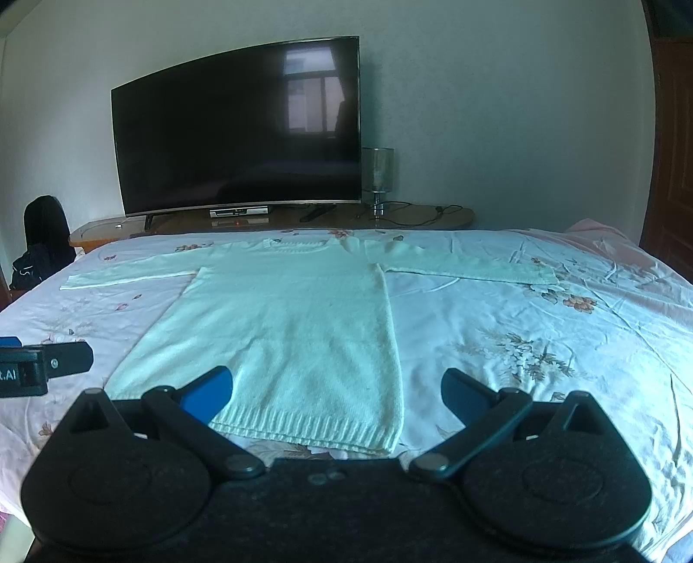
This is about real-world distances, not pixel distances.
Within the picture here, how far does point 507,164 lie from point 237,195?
50.37 inches

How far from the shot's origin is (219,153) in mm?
1214

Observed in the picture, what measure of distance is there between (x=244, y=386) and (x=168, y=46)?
1.81m

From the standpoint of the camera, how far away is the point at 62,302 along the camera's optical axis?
50.9 centimetres

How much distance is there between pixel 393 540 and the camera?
0.124ft

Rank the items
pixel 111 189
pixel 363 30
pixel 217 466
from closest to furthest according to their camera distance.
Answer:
pixel 217 466 < pixel 363 30 < pixel 111 189

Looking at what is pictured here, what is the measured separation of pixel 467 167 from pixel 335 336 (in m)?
1.30

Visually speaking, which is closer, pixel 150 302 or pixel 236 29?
pixel 150 302

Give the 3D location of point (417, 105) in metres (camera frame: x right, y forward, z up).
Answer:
(0.360, 1.260, 0.863)

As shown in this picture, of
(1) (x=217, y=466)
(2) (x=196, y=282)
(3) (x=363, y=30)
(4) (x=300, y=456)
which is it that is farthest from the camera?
(3) (x=363, y=30)

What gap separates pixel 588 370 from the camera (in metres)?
0.34

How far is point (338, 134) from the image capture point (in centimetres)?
114.0

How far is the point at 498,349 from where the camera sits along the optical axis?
40.0 cm

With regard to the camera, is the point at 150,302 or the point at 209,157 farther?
the point at 209,157

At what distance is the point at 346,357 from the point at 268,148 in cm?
107.9

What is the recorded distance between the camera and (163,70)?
1.02m

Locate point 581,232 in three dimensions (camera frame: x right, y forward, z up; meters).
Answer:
(0.770, 0.799, 0.199)

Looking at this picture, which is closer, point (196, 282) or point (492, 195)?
point (196, 282)

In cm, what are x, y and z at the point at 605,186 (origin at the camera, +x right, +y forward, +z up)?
(147.5, 125.0, 60.0)

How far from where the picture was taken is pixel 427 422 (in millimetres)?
302

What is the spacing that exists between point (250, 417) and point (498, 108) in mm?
1590

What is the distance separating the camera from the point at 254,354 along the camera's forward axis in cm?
40.0

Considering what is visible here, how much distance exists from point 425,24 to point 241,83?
0.87 m
